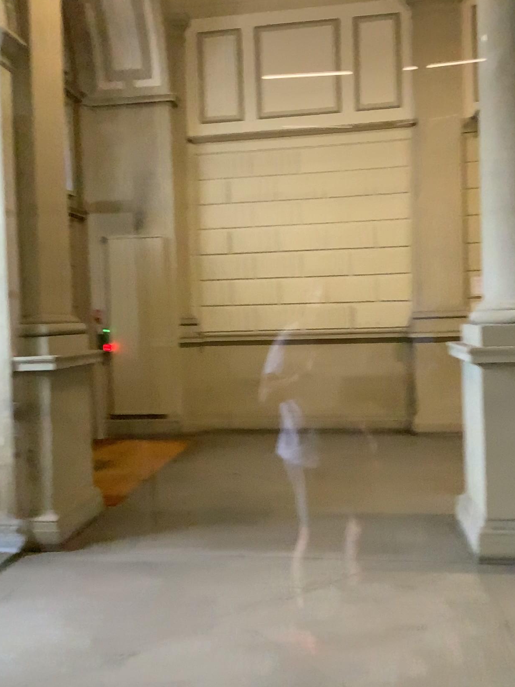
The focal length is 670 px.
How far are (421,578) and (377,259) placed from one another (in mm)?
2887

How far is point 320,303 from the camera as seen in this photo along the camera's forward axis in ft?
4.68

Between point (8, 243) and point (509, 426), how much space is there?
3.91 metres

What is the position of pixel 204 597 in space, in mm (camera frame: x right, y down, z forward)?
(-296, 1396, 3731)

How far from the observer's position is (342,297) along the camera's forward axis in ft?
4.67

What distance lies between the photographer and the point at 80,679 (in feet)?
9.66

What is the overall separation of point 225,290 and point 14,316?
3.56m

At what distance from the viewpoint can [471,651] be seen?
308 centimetres

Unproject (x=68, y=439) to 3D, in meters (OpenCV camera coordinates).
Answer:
(-1.32, 0.67, 4.71)

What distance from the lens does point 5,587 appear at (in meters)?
3.94

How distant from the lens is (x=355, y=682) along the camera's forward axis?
2.86m

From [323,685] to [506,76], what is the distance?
141 inches

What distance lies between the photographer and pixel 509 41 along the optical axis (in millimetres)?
4142

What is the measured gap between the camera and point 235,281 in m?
1.44

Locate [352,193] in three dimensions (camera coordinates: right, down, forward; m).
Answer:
(0.20, -0.32, 1.43)

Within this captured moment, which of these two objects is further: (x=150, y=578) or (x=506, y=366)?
(x=150, y=578)

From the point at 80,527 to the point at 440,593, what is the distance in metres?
2.55

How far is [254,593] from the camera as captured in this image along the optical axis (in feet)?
12.3

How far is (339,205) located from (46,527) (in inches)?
154
